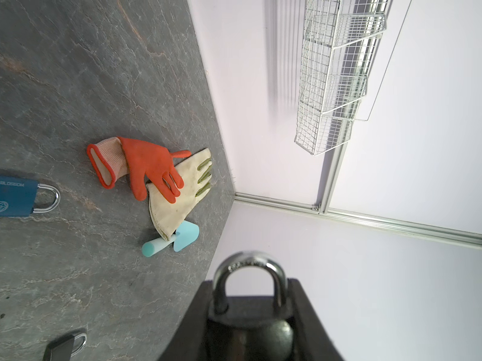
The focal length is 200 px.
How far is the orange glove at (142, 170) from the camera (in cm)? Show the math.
Real size ≈ 17.6 cm
Edge pixels: (90, 159), (182, 179)
Size in the image = √((182 - 90)² + (179 - 159)²) = 94 px
Distance = focal length · real size / size in the image = 200 · 17.6 / 94 = 37.4 cm
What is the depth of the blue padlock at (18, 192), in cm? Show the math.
Real size ≈ 3.7 cm
Edge pixels: (18, 178), (18, 216)
Size in the image = 216 - 178 = 38 px
Distance = focal length · real size / size in the image = 200 · 3.7 / 38 = 19.5 cm
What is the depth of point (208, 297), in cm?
8.0
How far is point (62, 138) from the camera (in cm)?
24.7
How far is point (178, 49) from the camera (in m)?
0.427
